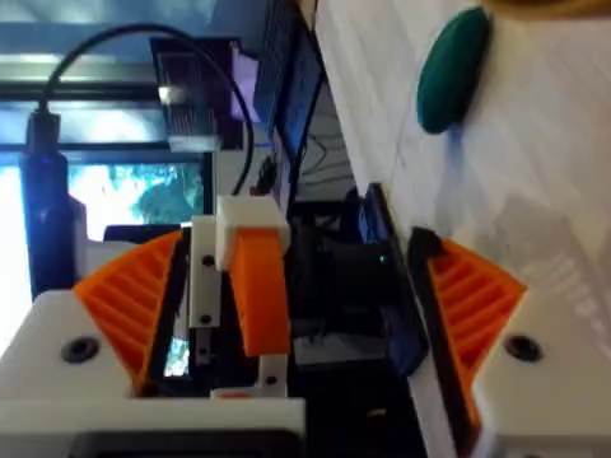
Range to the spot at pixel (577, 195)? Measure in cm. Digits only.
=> 23.2
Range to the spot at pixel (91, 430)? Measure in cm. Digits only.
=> 11.3
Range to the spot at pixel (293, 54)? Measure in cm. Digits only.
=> 99.6
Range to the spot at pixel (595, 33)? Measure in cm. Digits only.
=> 21.6
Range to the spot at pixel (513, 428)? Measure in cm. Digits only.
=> 12.3
